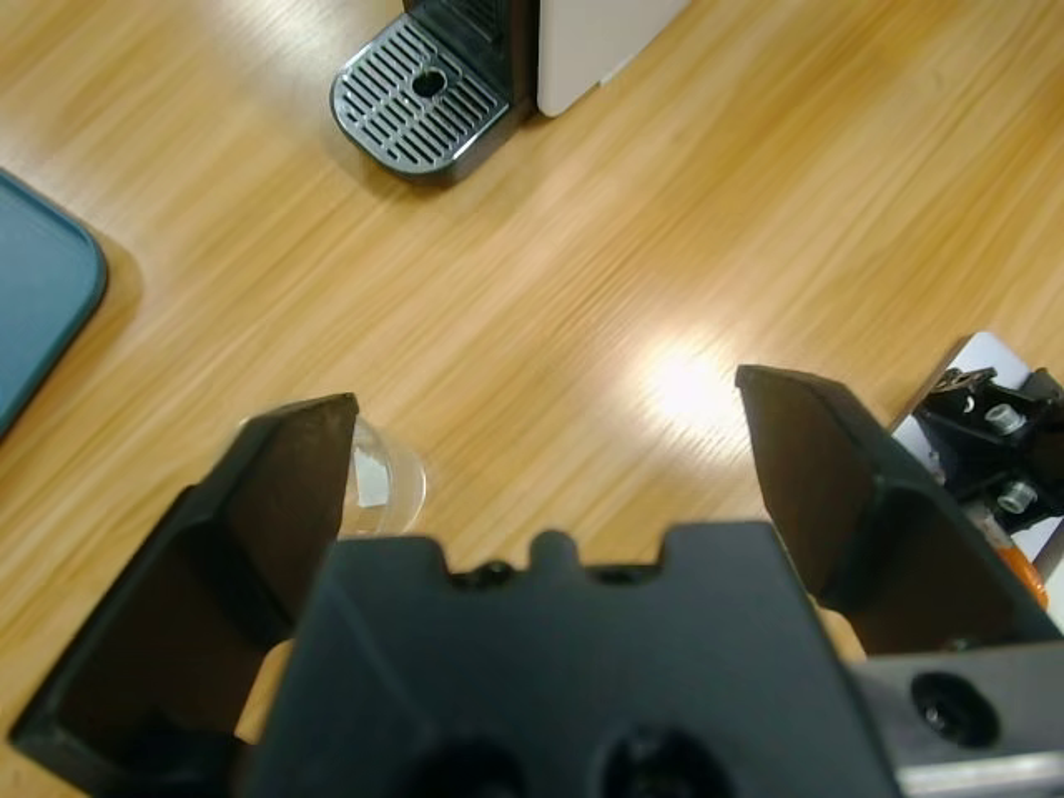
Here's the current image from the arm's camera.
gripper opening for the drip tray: 8.6 cm
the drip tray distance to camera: 27.3 cm
